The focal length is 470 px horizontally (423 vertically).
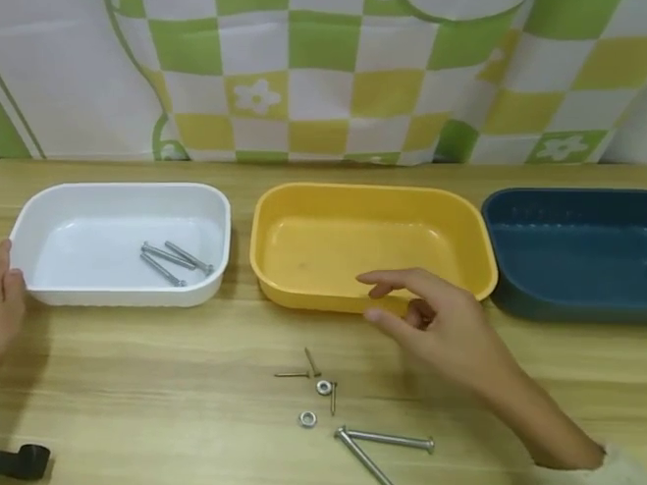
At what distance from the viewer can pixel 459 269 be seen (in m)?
0.567

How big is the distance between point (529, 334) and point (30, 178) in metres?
0.663

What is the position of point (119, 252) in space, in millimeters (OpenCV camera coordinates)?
(-247, 14, 543)

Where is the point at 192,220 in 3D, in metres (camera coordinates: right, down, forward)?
(-0.161, -0.030, 0.568)

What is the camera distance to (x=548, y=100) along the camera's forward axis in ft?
1.978

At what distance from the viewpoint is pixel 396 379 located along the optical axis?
49.6 cm

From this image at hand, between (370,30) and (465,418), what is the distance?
0.419 m

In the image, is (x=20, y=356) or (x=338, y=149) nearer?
(x=20, y=356)

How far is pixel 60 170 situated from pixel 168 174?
16.4cm

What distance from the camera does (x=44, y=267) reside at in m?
0.525

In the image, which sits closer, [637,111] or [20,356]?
[20,356]

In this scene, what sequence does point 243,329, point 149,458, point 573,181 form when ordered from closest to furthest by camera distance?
point 149,458 → point 243,329 → point 573,181

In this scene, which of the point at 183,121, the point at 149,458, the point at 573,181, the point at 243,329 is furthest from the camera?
the point at 573,181

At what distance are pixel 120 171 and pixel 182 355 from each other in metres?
0.332

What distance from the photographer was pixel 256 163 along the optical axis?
0.673 meters

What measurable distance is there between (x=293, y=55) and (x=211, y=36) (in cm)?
9.1

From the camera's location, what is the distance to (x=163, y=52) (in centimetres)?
48.8

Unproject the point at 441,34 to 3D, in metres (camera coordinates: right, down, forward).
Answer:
(0.112, -0.226, 0.489)

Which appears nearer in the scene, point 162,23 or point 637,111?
point 162,23

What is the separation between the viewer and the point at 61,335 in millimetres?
476

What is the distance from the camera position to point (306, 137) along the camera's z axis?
60.6cm

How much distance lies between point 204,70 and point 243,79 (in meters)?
0.045

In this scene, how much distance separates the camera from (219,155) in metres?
0.647
